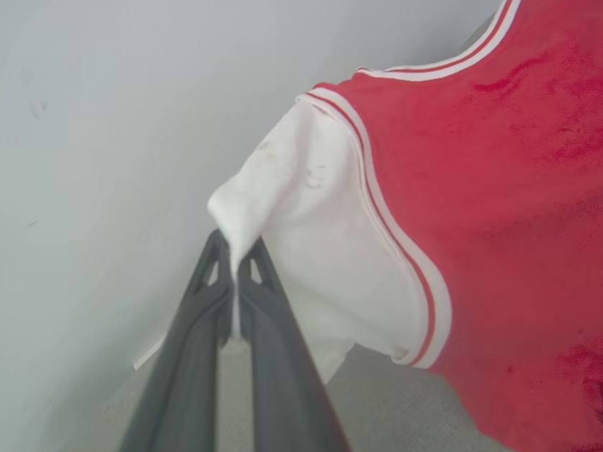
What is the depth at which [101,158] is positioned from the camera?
1.269ft

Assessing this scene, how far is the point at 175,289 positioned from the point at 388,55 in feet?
1.689

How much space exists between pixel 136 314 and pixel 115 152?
29.8cm

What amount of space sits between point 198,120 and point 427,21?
1.327ft

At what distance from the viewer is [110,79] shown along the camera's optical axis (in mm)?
346

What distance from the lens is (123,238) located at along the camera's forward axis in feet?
1.533

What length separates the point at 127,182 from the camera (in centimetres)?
42.4

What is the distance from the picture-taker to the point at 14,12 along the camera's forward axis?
0.268m

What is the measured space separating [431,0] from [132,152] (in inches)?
19.90

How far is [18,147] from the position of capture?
32.8 cm

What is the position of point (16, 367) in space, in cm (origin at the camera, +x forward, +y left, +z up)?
(48.1, 43.3, -21.8)

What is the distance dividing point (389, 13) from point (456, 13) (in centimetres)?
15.7

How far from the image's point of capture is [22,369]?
489 millimetres

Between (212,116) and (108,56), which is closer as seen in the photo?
(108,56)

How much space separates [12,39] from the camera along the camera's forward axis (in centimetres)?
27.7

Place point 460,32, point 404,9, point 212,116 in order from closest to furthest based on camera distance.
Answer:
point 212,116 → point 404,9 → point 460,32

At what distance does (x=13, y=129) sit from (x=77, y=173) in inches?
3.16

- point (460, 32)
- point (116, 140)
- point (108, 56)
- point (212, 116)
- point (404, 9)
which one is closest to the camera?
point (108, 56)

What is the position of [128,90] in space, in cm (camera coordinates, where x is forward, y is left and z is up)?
(36.4, 19.2, 15.1)

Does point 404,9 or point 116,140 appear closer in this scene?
point 116,140

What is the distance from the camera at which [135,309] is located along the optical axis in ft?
1.820

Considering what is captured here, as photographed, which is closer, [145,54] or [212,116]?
[145,54]

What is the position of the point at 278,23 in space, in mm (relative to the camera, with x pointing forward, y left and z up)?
(426, 28, 252)
